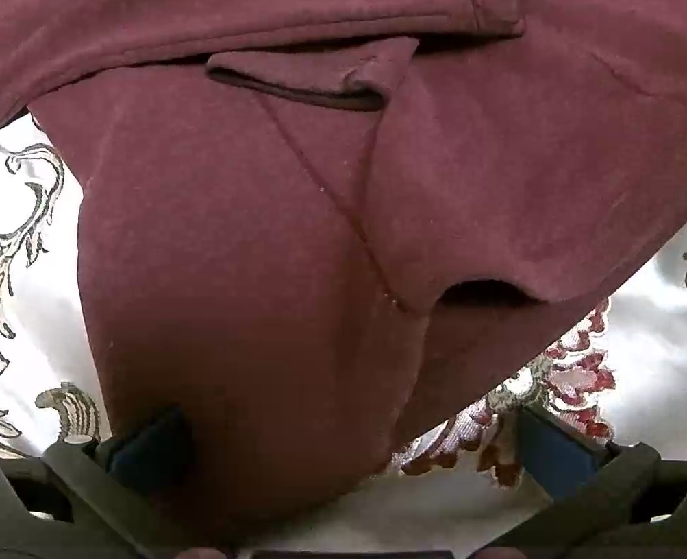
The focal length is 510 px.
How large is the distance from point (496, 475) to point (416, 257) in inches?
2.75

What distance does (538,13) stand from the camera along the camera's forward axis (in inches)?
7.49

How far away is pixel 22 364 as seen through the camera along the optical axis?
17.5 centimetres

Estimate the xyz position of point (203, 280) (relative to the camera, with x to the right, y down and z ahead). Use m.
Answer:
(-0.046, 0.000, 0.167)

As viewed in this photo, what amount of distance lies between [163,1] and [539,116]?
0.183 metres

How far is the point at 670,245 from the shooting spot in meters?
0.157

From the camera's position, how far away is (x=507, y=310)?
0.501ft

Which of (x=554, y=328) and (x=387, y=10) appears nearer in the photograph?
(x=554, y=328)

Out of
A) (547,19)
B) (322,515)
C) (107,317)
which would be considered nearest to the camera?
(322,515)

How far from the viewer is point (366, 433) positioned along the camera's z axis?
0.469ft

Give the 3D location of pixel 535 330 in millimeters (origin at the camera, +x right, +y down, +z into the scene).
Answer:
(60, 16, 152)

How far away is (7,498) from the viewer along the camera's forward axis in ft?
0.222

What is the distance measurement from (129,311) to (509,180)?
0.135 m

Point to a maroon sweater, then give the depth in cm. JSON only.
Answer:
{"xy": [236, 228], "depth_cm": 17.5}

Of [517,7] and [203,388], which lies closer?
[203,388]

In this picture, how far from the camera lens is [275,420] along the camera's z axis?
14.5 centimetres

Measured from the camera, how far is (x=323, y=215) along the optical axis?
173 millimetres

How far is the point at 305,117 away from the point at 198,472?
0.136 m
